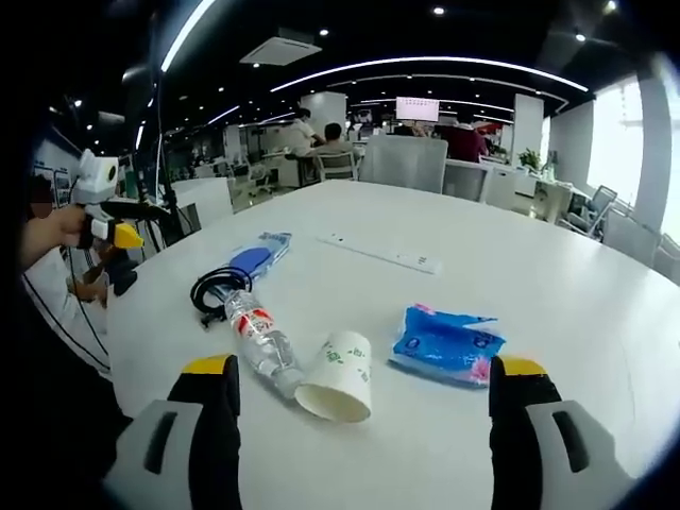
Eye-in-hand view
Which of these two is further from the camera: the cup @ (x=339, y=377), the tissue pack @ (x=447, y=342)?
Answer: I'd go with the tissue pack.
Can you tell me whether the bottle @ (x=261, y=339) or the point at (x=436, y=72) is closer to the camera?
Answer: The bottle @ (x=261, y=339) is closest.
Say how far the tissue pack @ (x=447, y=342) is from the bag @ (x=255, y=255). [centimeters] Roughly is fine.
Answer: approx 42 centimeters
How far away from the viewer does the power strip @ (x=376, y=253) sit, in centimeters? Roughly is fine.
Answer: It's roughly 49 centimeters from the lens.
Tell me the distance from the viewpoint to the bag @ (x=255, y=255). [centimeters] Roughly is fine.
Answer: I'd estimate 47 centimeters.
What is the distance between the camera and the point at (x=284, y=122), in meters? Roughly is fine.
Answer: 4.77 meters or so.
